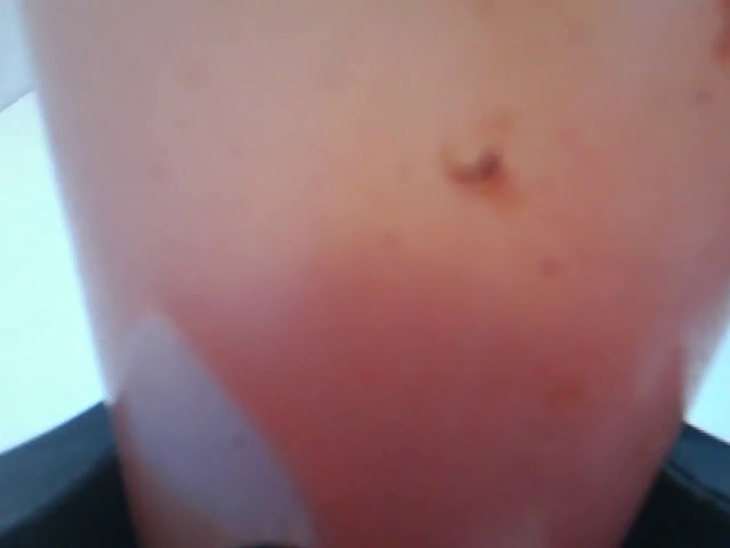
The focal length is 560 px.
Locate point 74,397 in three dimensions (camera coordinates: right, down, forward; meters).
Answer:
(-0.134, 0.069, 0.263)

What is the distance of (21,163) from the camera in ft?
1.217

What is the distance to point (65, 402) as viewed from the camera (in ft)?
0.857

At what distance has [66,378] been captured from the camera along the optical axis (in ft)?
0.887

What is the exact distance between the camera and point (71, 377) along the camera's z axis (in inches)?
10.65

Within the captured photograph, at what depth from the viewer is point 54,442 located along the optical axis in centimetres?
7.6

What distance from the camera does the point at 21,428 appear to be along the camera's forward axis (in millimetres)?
252

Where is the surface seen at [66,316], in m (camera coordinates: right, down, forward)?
(-0.154, 0.035, 0.294)

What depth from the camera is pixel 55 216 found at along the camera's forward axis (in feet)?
1.114

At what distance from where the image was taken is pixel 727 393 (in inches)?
10.60

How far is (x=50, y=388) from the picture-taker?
0.266 meters
